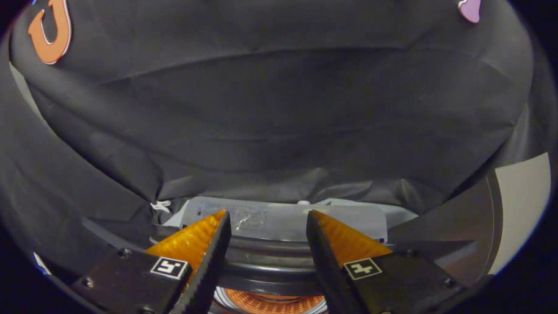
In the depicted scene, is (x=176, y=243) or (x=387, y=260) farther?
(x=176, y=243)

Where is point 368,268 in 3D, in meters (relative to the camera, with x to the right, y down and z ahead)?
(0.042, 0.061, 0.070)

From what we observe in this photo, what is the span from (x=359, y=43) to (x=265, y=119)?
0.312 meters

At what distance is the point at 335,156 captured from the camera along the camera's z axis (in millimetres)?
706

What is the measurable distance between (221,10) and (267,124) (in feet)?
1.144

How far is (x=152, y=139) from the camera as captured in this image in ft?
1.906

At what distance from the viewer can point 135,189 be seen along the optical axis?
32.06 inches

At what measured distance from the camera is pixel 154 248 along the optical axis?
84mm

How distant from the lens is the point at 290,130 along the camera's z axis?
1.790ft

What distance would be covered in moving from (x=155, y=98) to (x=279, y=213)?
426 mm

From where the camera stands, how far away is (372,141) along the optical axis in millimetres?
608

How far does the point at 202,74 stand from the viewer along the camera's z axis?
1.156 ft

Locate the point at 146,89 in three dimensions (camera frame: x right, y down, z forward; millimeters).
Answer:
(-326, -181, 375)

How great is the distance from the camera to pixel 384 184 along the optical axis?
944 millimetres

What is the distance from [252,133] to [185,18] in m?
0.393

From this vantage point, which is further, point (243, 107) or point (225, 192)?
point (225, 192)

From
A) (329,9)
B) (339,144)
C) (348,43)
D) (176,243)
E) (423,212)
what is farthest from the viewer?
(423,212)

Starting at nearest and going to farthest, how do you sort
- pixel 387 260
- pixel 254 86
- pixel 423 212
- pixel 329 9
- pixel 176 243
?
1. pixel 387 260
2. pixel 176 243
3. pixel 329 9
4. pixel 254 86
5. pixel 423 212

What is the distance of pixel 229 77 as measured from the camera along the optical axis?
14.30 inches

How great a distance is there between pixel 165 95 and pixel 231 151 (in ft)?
1.031

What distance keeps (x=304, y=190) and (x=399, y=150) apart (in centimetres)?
50.9

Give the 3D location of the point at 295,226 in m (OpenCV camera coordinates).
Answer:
(0.027, 0.130, 0.301)
